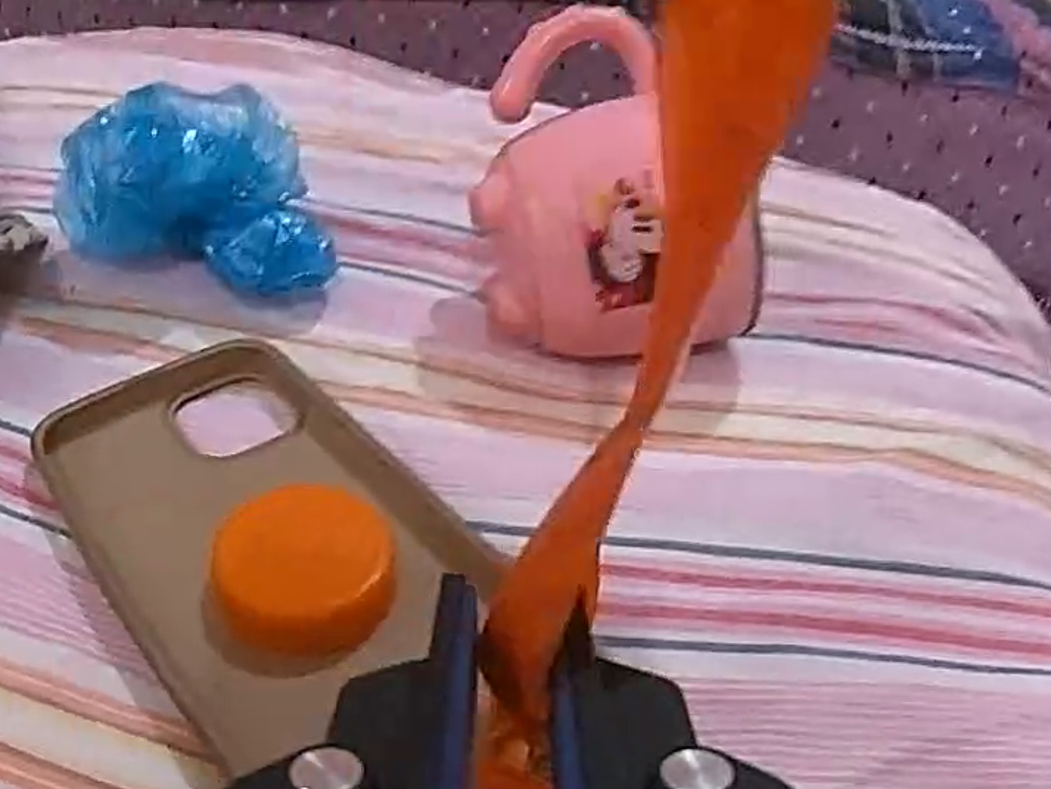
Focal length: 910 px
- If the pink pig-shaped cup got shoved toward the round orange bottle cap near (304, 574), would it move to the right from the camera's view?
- no
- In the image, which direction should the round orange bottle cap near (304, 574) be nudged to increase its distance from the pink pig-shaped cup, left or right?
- left
